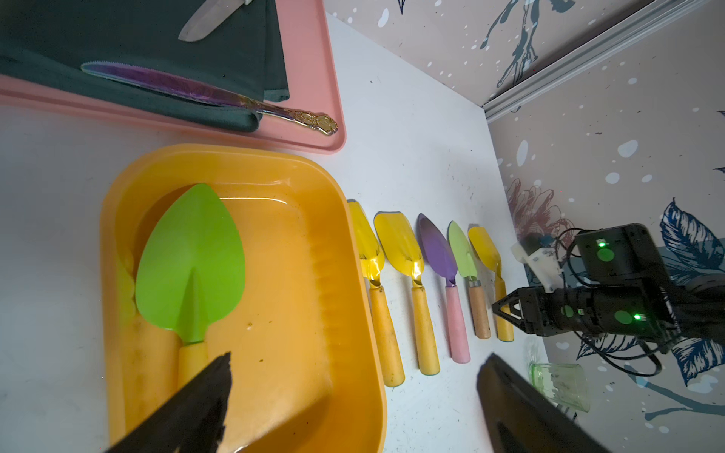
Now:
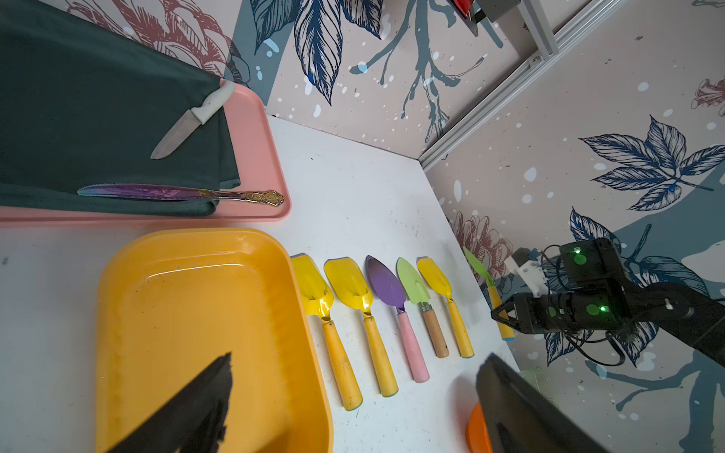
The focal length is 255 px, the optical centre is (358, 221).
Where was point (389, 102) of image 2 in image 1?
[474, 21]
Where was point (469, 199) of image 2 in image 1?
[534, 166]
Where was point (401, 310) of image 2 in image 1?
[452, 284]
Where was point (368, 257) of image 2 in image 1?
[421, 216]
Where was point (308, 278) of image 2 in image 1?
[359, 232]
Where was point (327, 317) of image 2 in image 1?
[377, 282]
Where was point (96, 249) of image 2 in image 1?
[108, 152]
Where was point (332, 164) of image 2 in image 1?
[392, 94]
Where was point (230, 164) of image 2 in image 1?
[278, 68]
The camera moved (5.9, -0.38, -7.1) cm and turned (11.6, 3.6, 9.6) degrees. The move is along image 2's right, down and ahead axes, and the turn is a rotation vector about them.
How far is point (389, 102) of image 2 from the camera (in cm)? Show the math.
Match in image 1: (474, 21)
Lens distortion: small, but non-square pixels can throw off triangulation
Depth by eye ~ 65.4 cm
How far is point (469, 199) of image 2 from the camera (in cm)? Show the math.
Match in image 1: (534, 166)
Lens distortion: small
With the camera's turn undone = (534, 166) rotated by (-11.6, -3.6, -9.6) degrees = (500, 194)
Disparity in x = 500 - 469 = 31 px
Pixels from centre = 500 - 358 = 142 px
Depth = (focal length * move right - pixels from centre * move ahead) / disparity = (255 * 5.9 - 142 * (-7.1)) / 31 = (1504.5 - (-1008.2)) / 31 = 2512.7 / 31 = 81.1 cm
